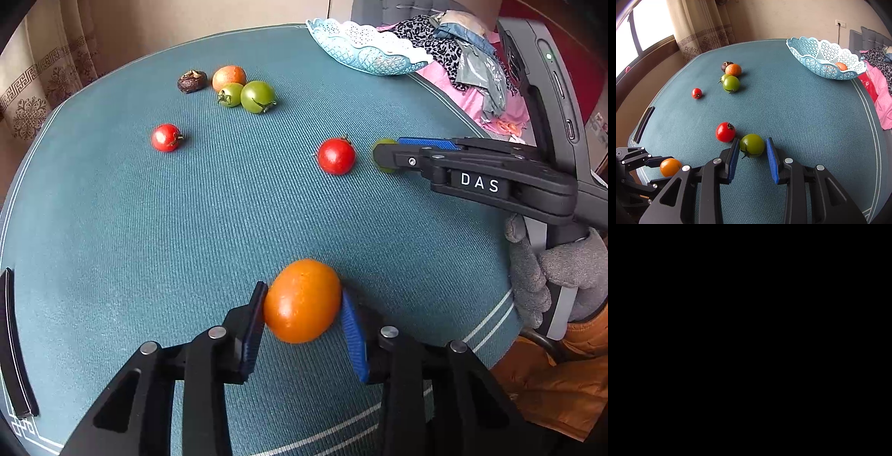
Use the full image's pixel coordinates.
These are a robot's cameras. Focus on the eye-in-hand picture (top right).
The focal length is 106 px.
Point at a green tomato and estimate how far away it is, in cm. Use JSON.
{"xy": [752, 145], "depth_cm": 11.0}
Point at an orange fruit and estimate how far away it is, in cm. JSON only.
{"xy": [733, 69], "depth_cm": 23.0}
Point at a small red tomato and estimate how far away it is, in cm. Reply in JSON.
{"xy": [696, 93], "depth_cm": 22.4}
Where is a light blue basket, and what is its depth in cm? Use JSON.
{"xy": [823, 57], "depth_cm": 24.0}
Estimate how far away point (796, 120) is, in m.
0.145
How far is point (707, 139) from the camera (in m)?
0.159
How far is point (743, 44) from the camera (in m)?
0.493
